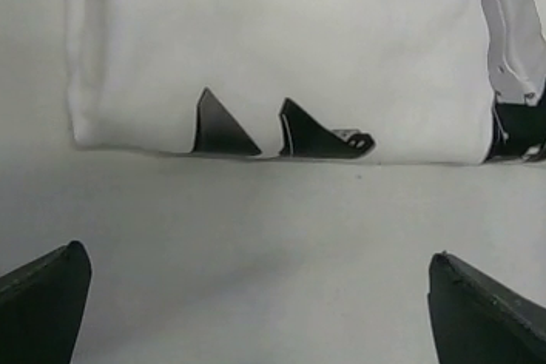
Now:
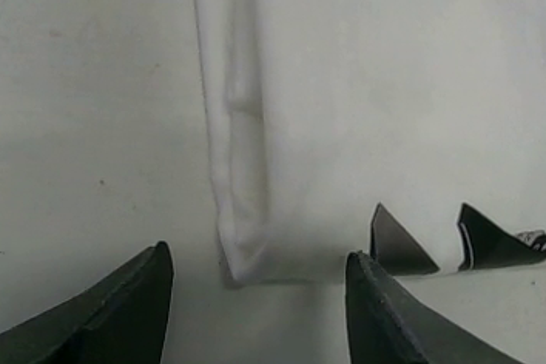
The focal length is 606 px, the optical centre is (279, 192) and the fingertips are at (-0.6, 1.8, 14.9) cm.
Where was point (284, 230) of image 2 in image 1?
[116, 103]
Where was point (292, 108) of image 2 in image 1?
out of view
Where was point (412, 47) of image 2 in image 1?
out of view
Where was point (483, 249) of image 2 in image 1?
[302, 139]
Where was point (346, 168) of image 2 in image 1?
[178, 55]
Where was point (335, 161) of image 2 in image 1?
[168, 46]
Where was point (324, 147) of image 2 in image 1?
[158, 33]
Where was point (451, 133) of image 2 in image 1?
[282, 35]
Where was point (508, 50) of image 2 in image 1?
out of view
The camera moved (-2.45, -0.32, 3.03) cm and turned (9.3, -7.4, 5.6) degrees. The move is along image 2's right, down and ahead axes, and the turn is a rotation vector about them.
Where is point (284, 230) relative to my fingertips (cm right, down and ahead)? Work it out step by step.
Same point in image 1: (116, 103)
Lens distortion: small
With the camera's turn undone = (116, 103) rotated by (-9.3, 7.4, -5.6) degrees = (196, 215)
Disparity in x = 196 - 284 = -88 px
Pixels from centre = 196 - 279 = -83 px
Depth = (focal length * move right - pixels from centre * move ahead) / disparity = (606 * (-2.45) - (-83) * 3.03) / (-88) = (-1484.7 - (-251.49)) / (-88) = -1233.21 / (-88) = 14.0 cm
Right of the camera = (x - centre x) * depth / focal length = (284 - 279) * 14.0 / 606 = 0.1 cm
Down from the camera = (y - centre y) * depth / focal length = (230 - 192) * 14.0 / 606 = 0.9 cm
Offset = (right, down, depth) - fingertips = (0.1, 0.9, 14.0) - (-0.6, 1.8, 14.9) = (0.7, -0.9, -0.9) cm
Is that point where the fingertips would close? maybe
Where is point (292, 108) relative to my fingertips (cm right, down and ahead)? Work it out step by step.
Same point in image 1: out of view, so can't triangulate
Estimated depth ~ 14.3 cm
Right of the camera = (x - centre x) * depth / focal length = (292 - 279) * 14.3 / 606 = 0.3 cm
Down from the camera = (y - centre y) * depth / focal length = (108 - 192) * 14.3 / 606 = -2.0 cm
Offset = (right, down, depth) - fingertips = (0.3, -2.0, 14.3) - (-0.6, 1.8, 14.9) = (0.9, -3.8, -0.6) cm
Is that point where the fingertips would close? no
